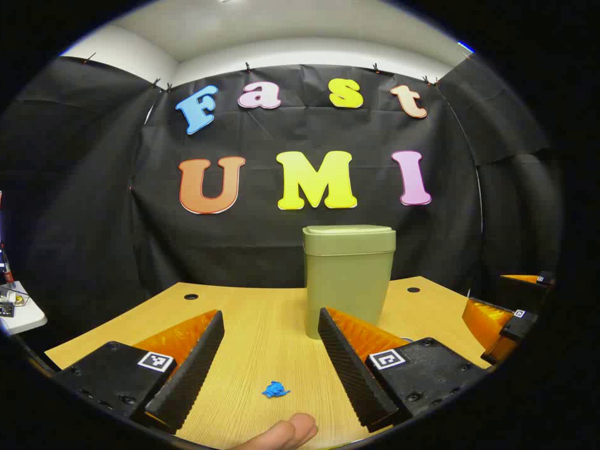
<question>Is pixel (119,235) nearer to the camera than the wooden desk near (251,312), or the other way round?</question>
<answer>the wooden desk near (251,312)</answer>
<question>In this picture, how far from the camera is the olive-green desktop bin near (347,278), in mm?</question>
<answer>361 millimeters</answer>
<question>Taking pixel (312,334) as the closer one, how much farther is pixel (364,134), in mm?</question>
<answer>460 millimeters</answer>
<question>From where this photo was taken, how far away is pixel (279,124), in mm?</question>
<answer>812 millimeters</answer>
<question>How far is pixel (277,380) from me, looking through this camera, in mm?</question>
<answer>244 millimeters</answer>
<question>What's the distance from my viewpoint to pixel (190,256), in mm?</question>
<answer>729 millimeters</answer>
<question>Compute the depth of pixel (335,197) in camera coordinates. (in mm)</question>
<answer>828 millimeters</answer>
